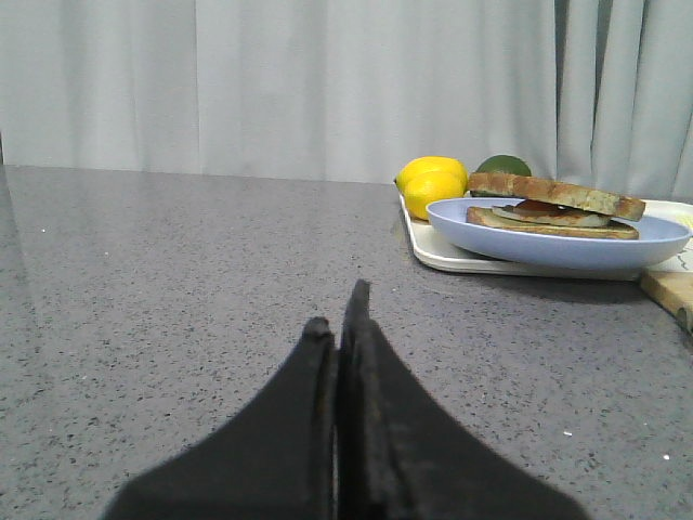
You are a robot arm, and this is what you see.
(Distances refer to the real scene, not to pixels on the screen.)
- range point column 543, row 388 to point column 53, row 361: 27.4 cm
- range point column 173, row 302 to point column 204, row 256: 9.6 cm
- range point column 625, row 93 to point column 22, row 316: 75.3 cm
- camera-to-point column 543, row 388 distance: 29.9 cm
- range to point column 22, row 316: 34.8 cm
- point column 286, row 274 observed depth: 43.5 cm
